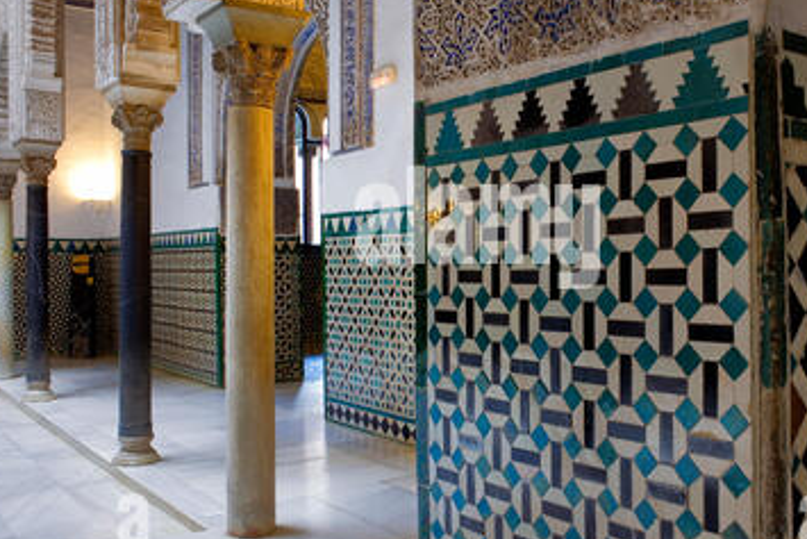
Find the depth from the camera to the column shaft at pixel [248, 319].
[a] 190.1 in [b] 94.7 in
[a] 190.1 in
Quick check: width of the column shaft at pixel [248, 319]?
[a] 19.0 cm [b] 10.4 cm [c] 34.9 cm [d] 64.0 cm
[a] 19.0 cm
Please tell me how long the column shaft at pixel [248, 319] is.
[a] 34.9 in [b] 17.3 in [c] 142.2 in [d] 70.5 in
[d] 70.5 in
